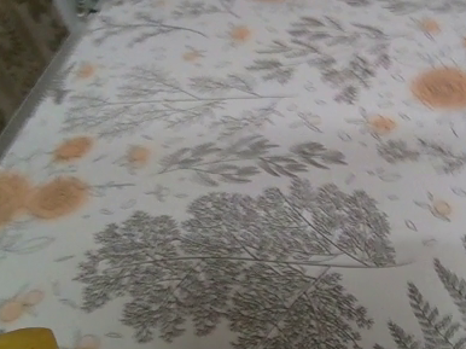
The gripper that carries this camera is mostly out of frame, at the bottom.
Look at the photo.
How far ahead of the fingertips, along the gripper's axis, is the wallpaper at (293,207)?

I'd say 14.7 centimetres.

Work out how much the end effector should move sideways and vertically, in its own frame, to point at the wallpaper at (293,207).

It's 0.3 centimetres to the right and 5.2 centimetres down.

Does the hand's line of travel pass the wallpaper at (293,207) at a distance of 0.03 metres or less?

nope

